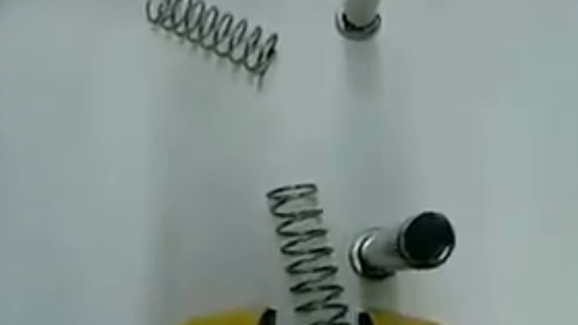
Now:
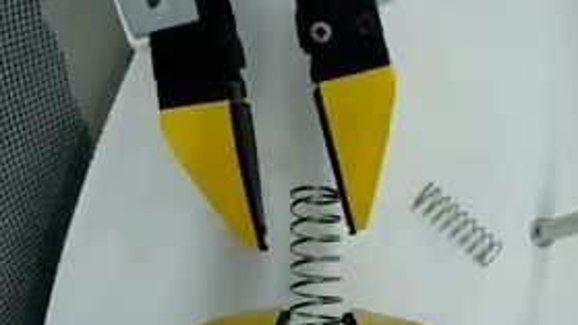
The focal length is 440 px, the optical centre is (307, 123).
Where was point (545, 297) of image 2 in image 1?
[386, 109]
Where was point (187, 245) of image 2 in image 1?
out of view
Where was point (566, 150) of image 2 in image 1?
out of view
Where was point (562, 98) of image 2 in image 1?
out of view
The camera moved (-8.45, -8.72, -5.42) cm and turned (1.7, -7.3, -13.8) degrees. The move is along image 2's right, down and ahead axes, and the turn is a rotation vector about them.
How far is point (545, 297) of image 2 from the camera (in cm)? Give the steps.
Match in image 1: (386, 109)
Lens distortion: too large to triangulate
Depth ≈ 20.3 cm
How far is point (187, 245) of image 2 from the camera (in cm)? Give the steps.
Match in image 1: out of view, so can't triangulate
Depth ≈ 21.4 cm
